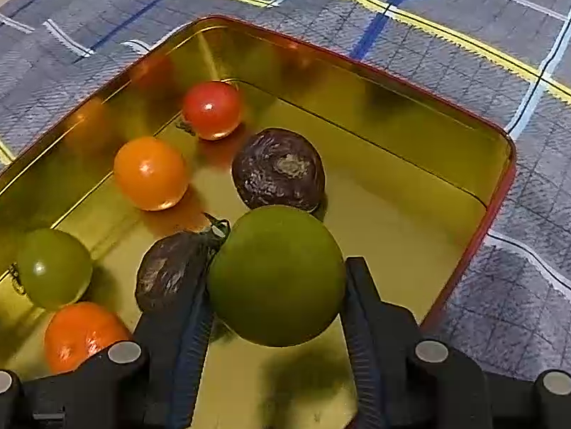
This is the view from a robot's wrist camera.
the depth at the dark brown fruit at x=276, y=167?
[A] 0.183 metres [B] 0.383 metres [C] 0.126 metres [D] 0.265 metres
[A]

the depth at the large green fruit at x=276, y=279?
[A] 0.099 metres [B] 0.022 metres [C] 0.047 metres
[A]

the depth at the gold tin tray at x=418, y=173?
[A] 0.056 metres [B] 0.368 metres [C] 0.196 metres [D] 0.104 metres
[C]

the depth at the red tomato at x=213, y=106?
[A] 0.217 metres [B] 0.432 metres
[A]

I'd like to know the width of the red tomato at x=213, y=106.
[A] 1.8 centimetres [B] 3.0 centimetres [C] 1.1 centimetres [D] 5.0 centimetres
[B]

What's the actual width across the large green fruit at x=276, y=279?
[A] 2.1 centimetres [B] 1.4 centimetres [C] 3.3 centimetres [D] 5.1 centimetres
[C]

